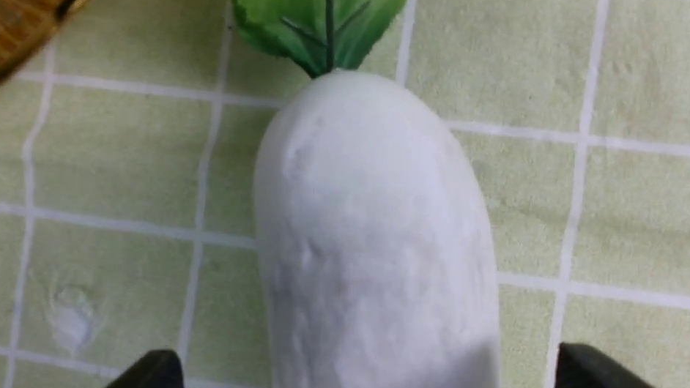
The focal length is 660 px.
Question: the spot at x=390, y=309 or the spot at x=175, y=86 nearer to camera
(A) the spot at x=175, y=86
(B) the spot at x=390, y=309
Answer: B

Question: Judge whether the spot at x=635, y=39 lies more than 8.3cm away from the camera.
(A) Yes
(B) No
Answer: A

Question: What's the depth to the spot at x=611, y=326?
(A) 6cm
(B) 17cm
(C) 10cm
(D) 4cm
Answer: B

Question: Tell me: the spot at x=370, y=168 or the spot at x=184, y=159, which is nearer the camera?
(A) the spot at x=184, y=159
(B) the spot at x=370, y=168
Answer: B

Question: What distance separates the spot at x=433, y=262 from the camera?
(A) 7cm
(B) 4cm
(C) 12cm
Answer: C

